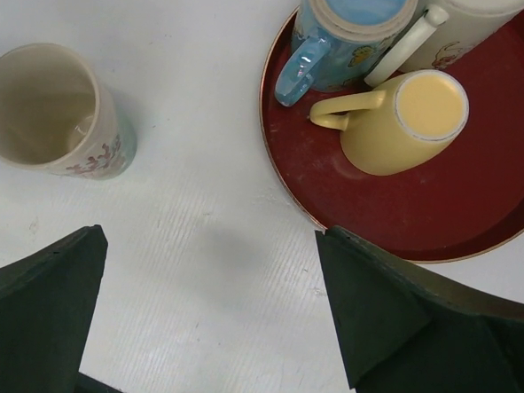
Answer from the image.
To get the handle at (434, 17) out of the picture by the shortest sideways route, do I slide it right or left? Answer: right
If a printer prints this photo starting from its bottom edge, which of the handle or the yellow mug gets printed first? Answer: the yellow mug
